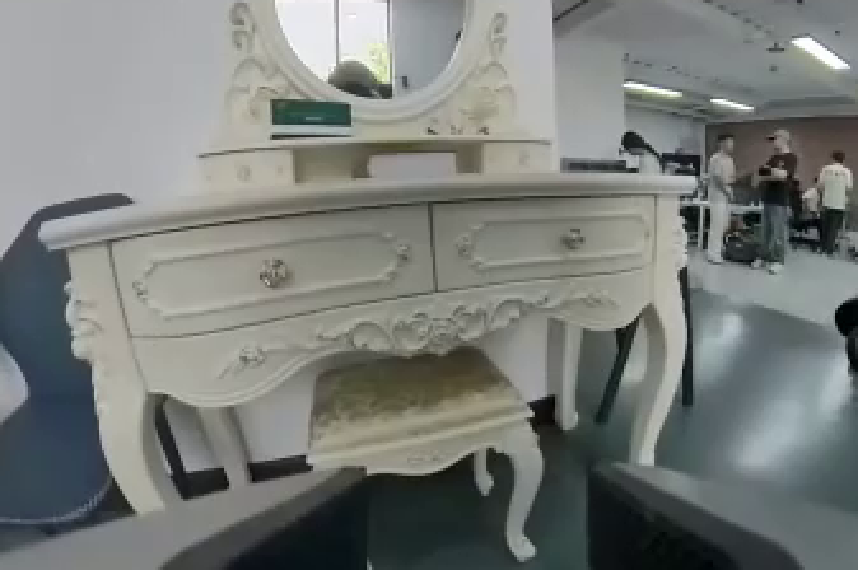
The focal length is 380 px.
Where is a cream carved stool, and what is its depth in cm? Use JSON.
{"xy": [423, 410], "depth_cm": 53.1}
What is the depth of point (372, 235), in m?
0.428
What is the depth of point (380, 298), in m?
0.448
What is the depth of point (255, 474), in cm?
78.9
